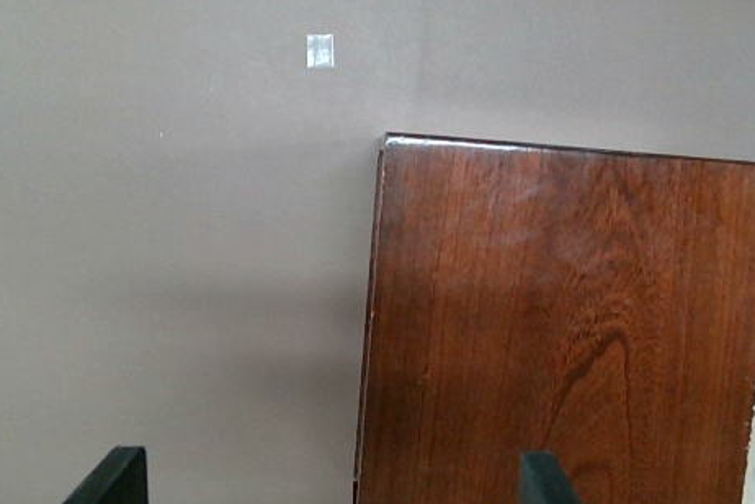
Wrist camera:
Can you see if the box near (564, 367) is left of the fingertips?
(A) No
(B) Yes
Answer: (A)
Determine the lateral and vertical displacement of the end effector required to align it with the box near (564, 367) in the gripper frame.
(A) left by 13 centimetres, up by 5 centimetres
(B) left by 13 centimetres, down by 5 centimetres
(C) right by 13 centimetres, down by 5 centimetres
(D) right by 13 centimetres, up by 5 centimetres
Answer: (C)
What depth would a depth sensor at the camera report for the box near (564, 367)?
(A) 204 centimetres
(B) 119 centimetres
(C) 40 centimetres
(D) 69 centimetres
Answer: (C)
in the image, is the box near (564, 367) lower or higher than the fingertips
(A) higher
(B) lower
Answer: (A)
